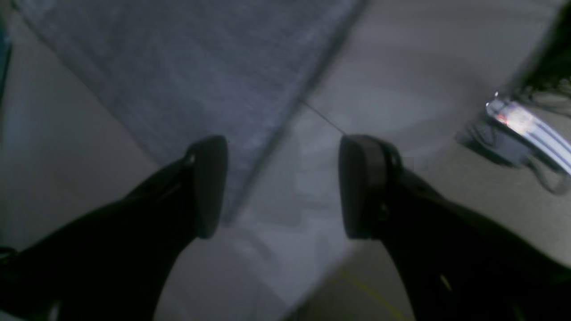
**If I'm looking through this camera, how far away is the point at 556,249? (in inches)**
Maybe 27.2 in.

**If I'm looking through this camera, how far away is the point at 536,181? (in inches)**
Maybe 27.1 in.

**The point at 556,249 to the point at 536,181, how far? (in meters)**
About 0.210 m apart.

